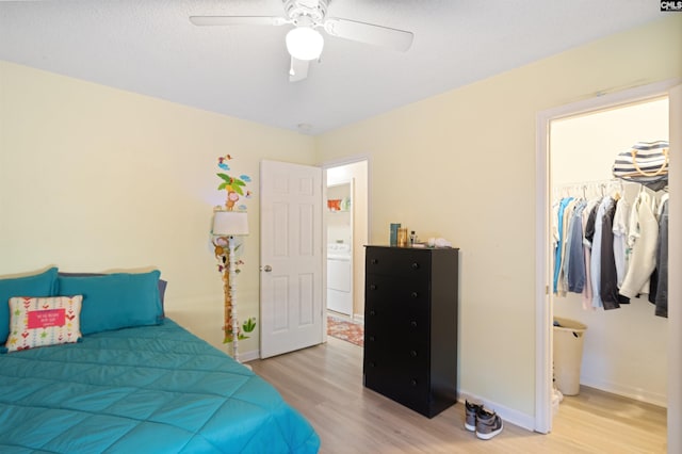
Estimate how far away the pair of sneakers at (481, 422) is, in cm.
213.5
